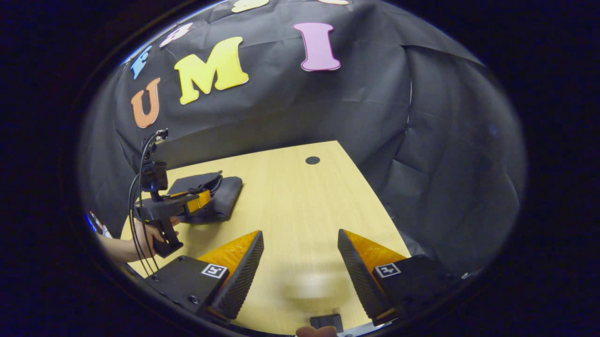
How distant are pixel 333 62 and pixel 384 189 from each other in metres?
0.927

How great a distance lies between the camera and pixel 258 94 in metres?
0.520

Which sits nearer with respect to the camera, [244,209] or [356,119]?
[244,209]

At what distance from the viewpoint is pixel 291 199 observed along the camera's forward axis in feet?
1.396

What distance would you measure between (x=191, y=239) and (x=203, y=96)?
0.644m

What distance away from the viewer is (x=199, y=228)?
1.154 feet

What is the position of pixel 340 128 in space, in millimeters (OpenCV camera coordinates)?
(184, -233, 654)

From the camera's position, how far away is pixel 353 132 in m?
0.671

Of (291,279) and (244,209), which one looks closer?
(291,279)

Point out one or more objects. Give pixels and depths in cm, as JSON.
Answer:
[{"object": "jeans", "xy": [220, 193], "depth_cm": 41.5}, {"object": "table", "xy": [300, 196], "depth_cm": 42.8}]

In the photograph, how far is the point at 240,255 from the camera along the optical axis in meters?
0.095

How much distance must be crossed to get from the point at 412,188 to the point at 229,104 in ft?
3.586

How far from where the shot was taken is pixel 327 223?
0.342 m

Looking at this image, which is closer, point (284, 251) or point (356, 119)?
point (284, 251)

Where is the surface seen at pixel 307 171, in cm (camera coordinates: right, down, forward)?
(2.2, -0.3, 52.3)

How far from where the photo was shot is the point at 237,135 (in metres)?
0.628

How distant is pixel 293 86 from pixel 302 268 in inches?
26.41

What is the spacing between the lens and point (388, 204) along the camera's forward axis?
941mm
